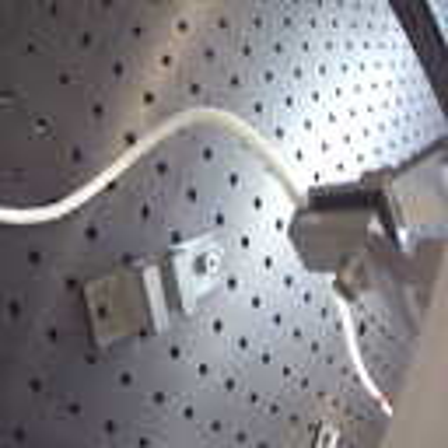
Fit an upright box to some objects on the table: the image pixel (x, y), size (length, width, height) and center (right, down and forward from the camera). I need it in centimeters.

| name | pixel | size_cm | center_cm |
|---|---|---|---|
| gray metal bracket | [124, 302] | [9.2, 3.1, 2.8] | [-3.2, 2.7, 21.1] |

